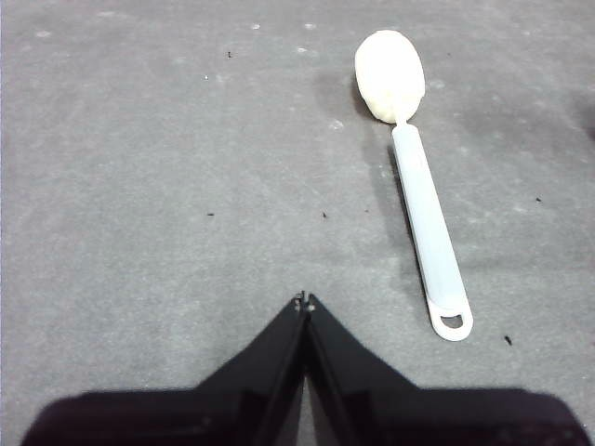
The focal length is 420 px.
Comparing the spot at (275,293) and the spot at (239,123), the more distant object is the spot at (239,123).
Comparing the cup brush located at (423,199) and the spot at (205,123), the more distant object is the spot at (205,123).
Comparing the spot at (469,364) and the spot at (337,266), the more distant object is the spot at (337,266).
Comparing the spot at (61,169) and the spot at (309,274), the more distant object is the spot at (61,169).
